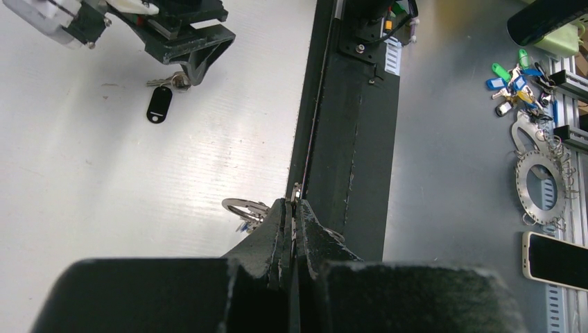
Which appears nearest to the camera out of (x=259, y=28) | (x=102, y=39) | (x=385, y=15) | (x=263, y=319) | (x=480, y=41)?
(x=263, y=319)

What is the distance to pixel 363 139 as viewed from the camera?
44.7cm

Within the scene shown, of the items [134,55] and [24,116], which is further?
[134,55]

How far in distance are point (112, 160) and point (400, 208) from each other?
0.382 m

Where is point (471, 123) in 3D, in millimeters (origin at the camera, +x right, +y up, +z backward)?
(305, 79, -527)

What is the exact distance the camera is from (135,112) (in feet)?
1.157

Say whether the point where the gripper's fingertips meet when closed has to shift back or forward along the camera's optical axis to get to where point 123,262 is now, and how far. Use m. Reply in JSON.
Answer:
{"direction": "back", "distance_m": 0.115}

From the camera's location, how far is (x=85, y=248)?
31.1 centimetres

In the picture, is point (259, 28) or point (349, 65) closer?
point (259, 28)

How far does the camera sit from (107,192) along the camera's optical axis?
0.327 m

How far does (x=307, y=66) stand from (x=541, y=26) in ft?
1.599

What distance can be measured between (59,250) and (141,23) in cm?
24.2

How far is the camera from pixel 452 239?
46.5cm

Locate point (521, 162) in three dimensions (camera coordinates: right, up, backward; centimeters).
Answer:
(40.3, 1.1, -53.8)

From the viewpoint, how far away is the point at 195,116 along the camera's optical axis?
0.374 meters

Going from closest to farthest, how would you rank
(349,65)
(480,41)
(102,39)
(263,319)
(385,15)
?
(263,319), (102,39), (349,65), (385,15), (480,41)

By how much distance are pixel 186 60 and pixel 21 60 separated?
0.203 meters

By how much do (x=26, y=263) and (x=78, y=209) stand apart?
0.065m

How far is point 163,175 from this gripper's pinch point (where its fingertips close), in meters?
0.253

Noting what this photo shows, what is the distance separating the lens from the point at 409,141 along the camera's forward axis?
0.475 m

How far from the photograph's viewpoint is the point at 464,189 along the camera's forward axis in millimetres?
493

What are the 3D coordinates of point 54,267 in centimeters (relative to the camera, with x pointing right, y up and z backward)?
(-24.6, -9.9, -30.0)

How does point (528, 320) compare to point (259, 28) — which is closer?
point (259, 28)

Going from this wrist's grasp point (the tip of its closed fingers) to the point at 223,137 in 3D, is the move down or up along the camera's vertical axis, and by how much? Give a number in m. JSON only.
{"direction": "up", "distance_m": 0.059}

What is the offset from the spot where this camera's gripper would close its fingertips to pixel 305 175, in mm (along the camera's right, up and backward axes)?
(11, 9, -261)

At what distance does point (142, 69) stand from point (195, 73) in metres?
0.090

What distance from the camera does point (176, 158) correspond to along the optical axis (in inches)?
14.05
